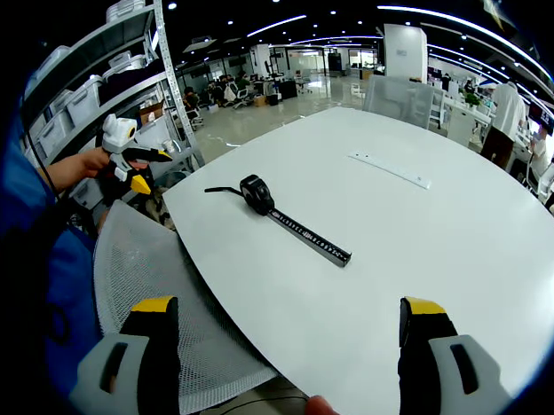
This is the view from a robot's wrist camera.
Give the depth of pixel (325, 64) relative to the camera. 5.161 m
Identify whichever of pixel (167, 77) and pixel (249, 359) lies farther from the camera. Pixel (167, 77)
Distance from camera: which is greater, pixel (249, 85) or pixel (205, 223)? Pixel (249, 85)
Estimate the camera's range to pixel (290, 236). 0.402 m
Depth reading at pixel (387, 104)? 0.927 m
